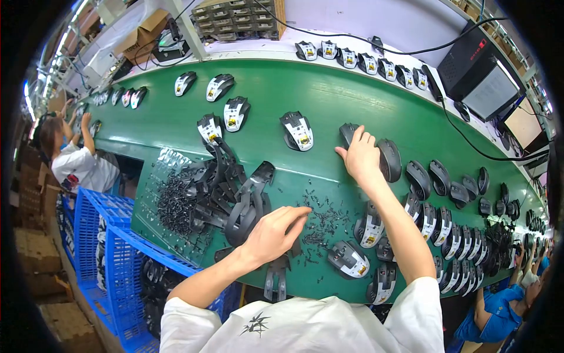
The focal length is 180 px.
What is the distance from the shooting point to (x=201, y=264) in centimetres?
40.5

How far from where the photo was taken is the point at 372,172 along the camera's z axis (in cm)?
33.5

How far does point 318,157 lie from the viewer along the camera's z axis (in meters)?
0.453

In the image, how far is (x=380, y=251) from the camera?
376 mm

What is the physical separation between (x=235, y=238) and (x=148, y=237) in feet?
1.079

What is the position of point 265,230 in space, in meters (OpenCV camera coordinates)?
(-0.034, 0.078, 0.297)

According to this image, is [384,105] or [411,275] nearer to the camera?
[411,275]

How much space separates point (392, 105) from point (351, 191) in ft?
1.082

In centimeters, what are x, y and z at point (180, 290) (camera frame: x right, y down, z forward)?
(-22.0, 22.2, 28.2)

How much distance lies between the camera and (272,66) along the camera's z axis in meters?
0.510

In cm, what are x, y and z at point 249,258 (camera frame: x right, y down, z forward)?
(-6.6, 13.3, 30.3)

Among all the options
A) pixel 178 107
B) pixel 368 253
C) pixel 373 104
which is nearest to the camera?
pixel 368 253

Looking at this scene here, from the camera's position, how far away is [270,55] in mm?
526

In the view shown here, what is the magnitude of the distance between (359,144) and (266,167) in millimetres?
225

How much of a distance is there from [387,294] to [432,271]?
0.513 feet

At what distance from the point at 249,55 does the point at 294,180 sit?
0.508 m

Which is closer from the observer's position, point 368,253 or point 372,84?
point 368,253

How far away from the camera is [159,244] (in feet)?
1.399

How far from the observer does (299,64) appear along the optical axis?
51.1 cm

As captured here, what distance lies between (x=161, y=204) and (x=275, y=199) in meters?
0.332

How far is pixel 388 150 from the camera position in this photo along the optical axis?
40.9 cm

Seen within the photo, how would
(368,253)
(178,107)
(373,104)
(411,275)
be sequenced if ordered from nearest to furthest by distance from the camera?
(411,275) < (368,253) < (373,104) < (178,107)

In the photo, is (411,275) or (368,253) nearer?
(411,275)
